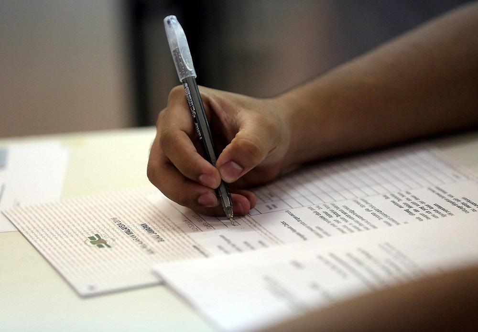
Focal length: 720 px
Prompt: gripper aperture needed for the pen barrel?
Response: 0.009 m

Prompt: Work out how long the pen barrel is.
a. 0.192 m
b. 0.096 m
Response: b

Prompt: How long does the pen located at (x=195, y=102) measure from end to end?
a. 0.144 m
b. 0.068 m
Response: a

